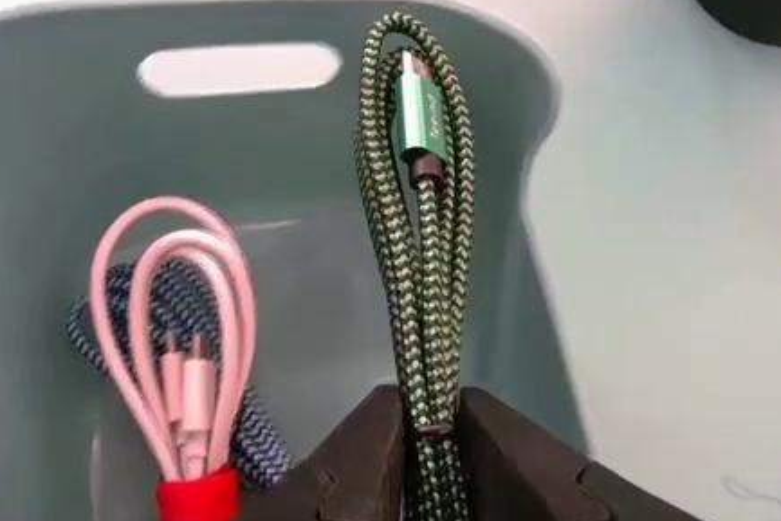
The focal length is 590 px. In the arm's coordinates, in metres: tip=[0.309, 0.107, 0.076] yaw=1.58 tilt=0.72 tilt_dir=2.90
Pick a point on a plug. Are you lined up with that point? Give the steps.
Plug: at (410, 103)
Where the gripper would land if lowered vertically: (432, 410)
Gap right in the picture ≈ -0.009 m
Gap up in the picture ≈ 0.054 m
Picture right, in the arm's axes = (cos(yaw), sin(yaw)) = (cos(1.58), sin(1.58)) = (-0.009, 1.000)
Picture up, in the arm's axes = (-sin(yaw), cos(yaw)) = (-1.000, -0.009)
Move = gap right × picture right + gap up × picture up = -0.009 × (-0.009, 1.000) + 0.054 × (-1.000, -0.009) = (-0.054, -0.009) m
Goal = tip + move = (0.309, 0.107) + (-0.054, -0.009) = (0.255, 0.098) m
Length of the move = √((-0.054)² + (-0.009)²) = 0.055 m
Lined up (within 0.02 m)? 0.055 ≥ 0.02, so no
